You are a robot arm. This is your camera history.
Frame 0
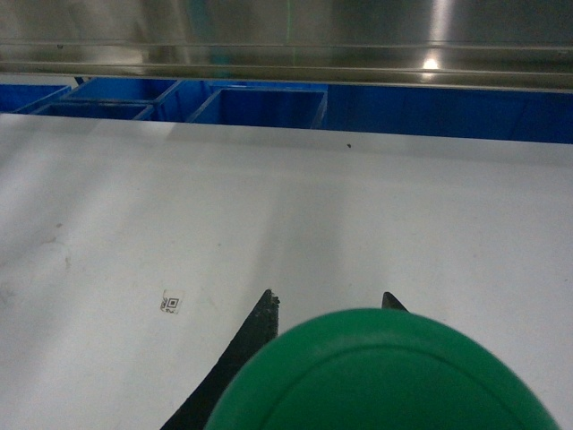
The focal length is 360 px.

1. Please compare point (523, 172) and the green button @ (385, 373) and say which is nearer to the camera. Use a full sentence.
Measured from the camera, the closer of point (523, 172) and the green button @ (385, 373) is the green button @ (385, 373).
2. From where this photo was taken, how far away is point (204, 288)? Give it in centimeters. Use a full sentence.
The camera depth at point (204, 288) is 28.7 cm.
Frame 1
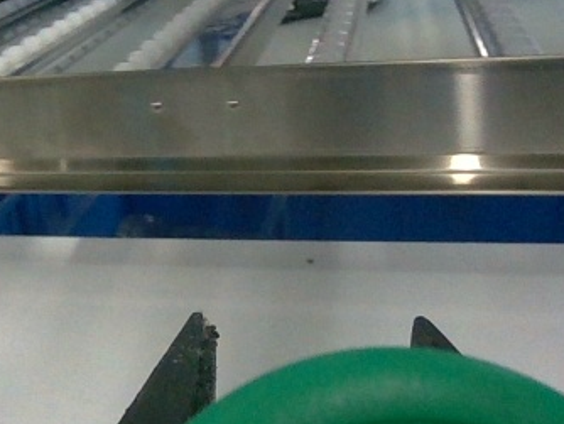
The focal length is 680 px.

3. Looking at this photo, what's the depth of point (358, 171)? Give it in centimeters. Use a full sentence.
Relative to the camera, point (358, 171) sits at a depth of 48.6 cm.
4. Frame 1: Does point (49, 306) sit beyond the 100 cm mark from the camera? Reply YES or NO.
NO
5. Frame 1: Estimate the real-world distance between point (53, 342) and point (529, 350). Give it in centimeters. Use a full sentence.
Point (529, 350) lies at a distance from point (53, 342) of about 34.5 cm.
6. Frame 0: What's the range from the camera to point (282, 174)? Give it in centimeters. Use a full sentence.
In camera coordinates, point (282, 174) has a depth of 36.7 cm.
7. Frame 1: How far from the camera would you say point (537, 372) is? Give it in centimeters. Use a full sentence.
Along the camera's viewing axis, point (537, 372) is 45.5 cm out.
